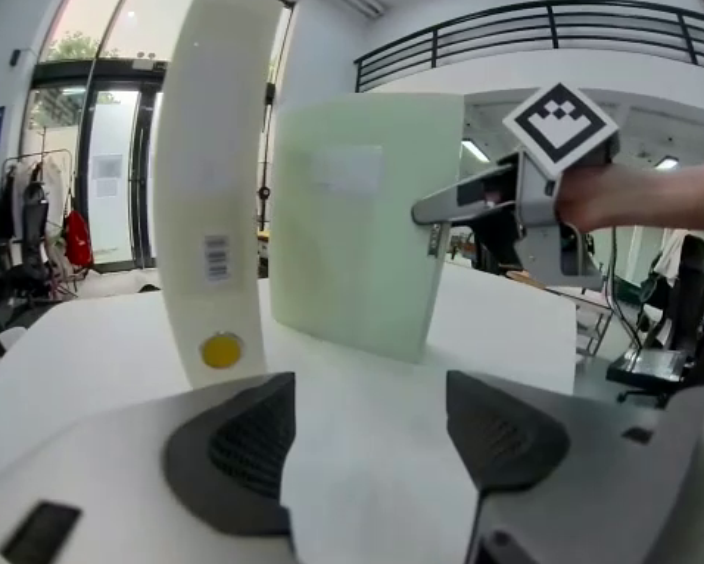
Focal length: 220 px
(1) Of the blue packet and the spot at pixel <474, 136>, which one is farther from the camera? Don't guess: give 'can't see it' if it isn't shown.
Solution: can't see it
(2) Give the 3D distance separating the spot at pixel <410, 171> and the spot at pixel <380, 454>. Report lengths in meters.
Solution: 0.271 meters
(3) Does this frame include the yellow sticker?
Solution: yes
